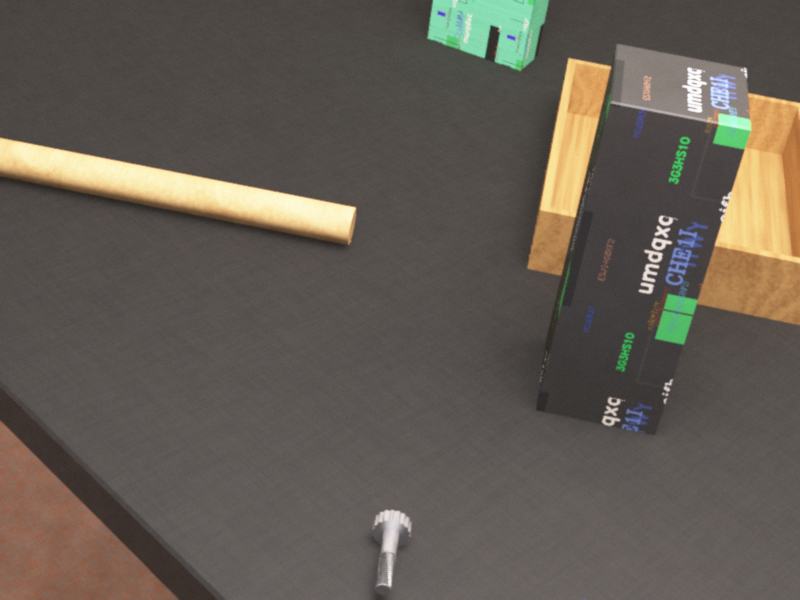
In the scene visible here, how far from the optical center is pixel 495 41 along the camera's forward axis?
1.138m

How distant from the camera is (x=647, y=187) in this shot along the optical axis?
69.1 centimetres

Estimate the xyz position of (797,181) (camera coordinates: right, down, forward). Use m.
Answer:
(0.288, -0.086, 0.988)

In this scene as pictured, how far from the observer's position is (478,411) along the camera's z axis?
0.779 m

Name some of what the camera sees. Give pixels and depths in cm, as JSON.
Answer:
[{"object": "bolt", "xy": [390, 538], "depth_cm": 67.1}]

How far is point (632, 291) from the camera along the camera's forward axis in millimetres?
728

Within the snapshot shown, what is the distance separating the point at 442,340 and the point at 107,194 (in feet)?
0.810

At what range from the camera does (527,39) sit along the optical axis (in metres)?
1.126

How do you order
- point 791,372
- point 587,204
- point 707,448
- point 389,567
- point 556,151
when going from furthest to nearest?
point 556,151, point 791,372, point 707,448, point 587,204, point 389,567

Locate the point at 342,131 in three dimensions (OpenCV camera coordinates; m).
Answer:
(-0.043, -0.126, 1.021)

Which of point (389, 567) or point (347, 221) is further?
point (347, 221)

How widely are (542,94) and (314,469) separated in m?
0.492

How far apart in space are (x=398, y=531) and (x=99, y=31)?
1.940 feet

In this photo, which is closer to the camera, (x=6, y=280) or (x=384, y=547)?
(x=384, y=547)

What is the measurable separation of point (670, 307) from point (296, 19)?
0.553 m

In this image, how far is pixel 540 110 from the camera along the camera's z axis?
1088 millimetres

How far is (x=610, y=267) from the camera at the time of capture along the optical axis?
0.722m

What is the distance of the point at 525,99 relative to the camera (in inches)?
43.32
